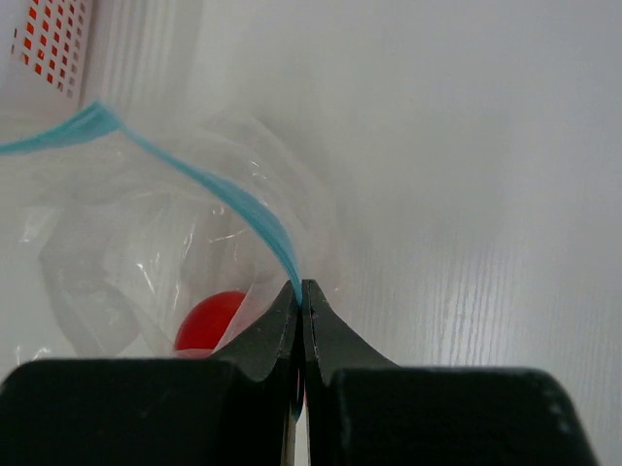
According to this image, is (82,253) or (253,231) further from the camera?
(82,253)

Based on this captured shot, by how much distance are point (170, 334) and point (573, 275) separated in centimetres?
29.6

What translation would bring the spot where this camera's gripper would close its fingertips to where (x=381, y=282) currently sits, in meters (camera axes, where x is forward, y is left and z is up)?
(0.125, -0.054, -0.013)

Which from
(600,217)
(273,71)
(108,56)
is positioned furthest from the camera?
(108,56)

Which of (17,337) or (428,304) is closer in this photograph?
(428,304)

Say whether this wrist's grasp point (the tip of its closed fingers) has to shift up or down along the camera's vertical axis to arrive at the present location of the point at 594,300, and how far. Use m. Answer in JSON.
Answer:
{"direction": "down", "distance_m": 0.023}

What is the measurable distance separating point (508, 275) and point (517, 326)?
3.5 centimetres

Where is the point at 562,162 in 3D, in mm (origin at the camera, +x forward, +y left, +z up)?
(262, -175, 51)

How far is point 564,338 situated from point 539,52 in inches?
7.94

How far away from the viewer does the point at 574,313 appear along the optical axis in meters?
0.254

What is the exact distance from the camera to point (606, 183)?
10.12 inches

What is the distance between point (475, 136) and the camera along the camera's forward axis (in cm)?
27.2

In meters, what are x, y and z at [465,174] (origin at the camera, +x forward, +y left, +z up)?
(0.271, -0.110, 0.044)

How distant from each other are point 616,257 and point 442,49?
7.47 inches

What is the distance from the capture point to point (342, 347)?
0.085m

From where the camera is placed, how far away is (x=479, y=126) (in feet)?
0.894

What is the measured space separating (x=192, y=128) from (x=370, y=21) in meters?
0.162

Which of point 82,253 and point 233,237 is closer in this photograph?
point 233,237

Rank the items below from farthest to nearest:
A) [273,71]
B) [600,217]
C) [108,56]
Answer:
[108,56] > [273,71] > [600,217]

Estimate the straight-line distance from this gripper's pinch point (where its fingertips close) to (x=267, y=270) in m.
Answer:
0.142

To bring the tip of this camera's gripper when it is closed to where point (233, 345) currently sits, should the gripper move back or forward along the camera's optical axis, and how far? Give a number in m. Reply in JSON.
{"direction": "back", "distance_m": 0.065}

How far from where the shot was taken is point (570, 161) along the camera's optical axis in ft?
0.858

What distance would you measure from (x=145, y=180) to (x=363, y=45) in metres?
0.203

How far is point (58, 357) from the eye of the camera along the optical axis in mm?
308

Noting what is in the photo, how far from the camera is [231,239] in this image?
0.295m

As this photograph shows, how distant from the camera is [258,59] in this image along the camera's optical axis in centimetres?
30.2

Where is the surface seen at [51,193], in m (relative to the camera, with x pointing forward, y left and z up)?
(0.320, 0.221, 0.036)
